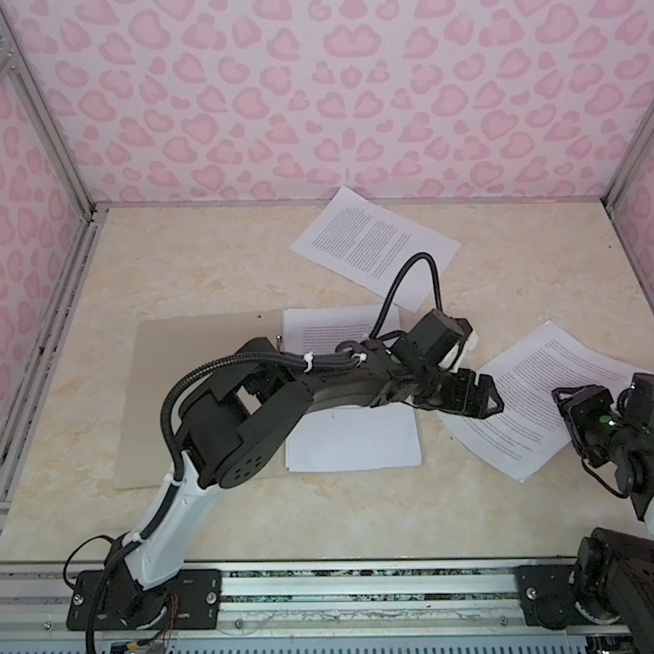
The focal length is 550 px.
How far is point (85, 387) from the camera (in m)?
0.959
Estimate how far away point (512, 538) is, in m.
0.809
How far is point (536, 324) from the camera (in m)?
1.036
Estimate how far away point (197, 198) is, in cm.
126.1
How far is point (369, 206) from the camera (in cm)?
123.4
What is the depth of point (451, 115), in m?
1.104
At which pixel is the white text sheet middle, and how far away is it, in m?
(345, 237), 1.171 m
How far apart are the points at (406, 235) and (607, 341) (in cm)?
42.7
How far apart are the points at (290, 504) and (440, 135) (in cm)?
75.2
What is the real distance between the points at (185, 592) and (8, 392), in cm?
49.5
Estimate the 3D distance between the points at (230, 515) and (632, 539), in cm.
53.9
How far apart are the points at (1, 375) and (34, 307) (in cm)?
15.7
